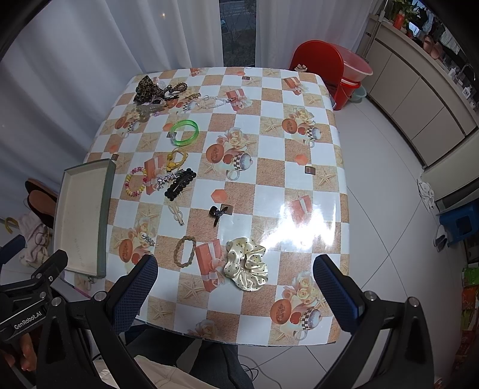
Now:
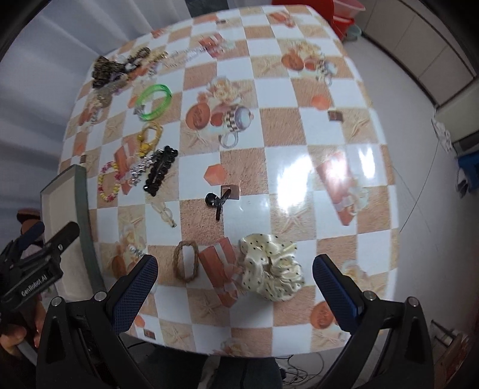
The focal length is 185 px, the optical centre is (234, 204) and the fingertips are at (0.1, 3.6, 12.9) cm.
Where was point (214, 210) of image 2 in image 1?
[213, 219]
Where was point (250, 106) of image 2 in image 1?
[252, 154]
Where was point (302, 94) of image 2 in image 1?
[290, 151]
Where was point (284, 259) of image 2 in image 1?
[255, 257]
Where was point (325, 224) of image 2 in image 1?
[288, 242]
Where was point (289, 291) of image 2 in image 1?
[256, 283]
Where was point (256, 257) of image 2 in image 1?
[237, 250]
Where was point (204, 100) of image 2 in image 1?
[221, 143]
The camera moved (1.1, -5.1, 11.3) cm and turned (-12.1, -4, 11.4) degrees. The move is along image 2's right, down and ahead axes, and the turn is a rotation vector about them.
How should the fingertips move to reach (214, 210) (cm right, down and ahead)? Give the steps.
Match in image 1: (213, 219)
Lens distortion: small
Corrected for the turn = (213, 219) rotated by (12.1, 4, -11.4) degrees = (225, 183)
Parallax in y = 183 - 210 = -27 px
Pixels from centre = 183 - 204 = -21 px
Depth = (focal length * move down - pixels from centre * move ahead) / parallax = (185 * (-5.1) - (-21) * 11.3) / (-27) = (-943.5 - (-237.3)) / (-27) = -706.2 / (-27) = 26.2 cm
Right of the camera = (x - centre x) * depth / focal length = (214 - 234) * 26.2 / 185 = -2.8 cm
Down from the camera = (y - centre y) * depth / focal length = (210 - 204) * 26.2 / 185 = 0.8 cm
From the fingertips = (right, down, depth) - fingertips = (-2.8, 0.8, 26.2) - (0.1, 3.6, 12.9) = (-2.9, -2.8, 13.3) cm
Would the fingertips close on that exact spot? no
